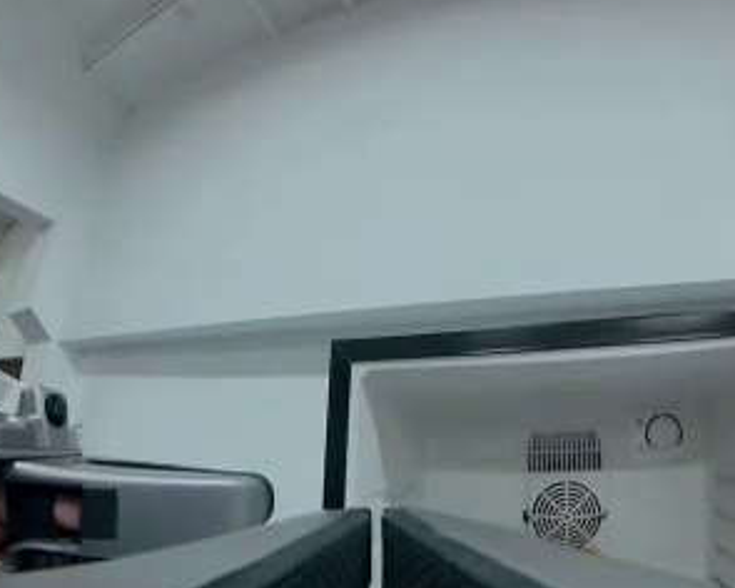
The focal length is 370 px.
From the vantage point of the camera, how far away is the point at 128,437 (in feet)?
4.826

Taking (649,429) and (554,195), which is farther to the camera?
(554,195)

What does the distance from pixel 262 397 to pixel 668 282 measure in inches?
50.08

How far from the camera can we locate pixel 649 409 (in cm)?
37.8

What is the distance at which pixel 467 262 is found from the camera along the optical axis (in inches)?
41.20

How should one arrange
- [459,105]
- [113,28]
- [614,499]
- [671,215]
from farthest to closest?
1. [113,28]
2. [459,105]
3. [671,215]
4. [614,499]

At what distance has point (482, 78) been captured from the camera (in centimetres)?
128.7

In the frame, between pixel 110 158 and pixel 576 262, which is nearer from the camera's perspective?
pixel 576 262

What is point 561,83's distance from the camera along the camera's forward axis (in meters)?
1.135

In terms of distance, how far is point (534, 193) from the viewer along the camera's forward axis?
40.88 inches

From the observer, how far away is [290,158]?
1550 mm

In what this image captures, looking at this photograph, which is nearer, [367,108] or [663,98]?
[663,98]

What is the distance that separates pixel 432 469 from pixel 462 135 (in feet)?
3.645

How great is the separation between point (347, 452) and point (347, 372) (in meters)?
0.067

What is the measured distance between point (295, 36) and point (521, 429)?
244.0 cm

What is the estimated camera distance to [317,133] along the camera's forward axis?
1.540 m

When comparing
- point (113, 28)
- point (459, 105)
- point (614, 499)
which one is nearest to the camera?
point (614, 499)

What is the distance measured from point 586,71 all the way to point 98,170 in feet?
10.323

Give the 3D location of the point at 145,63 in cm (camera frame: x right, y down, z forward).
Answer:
(-165.3, -177.5, 240.4)

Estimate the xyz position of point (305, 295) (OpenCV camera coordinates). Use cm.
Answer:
(-20.6, 0.3, 123.3)

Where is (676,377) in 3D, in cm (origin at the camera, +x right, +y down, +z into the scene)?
(26.9, 6.7, 26.8)

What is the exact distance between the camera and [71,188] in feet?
7.528

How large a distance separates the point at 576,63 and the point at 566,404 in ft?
4.256
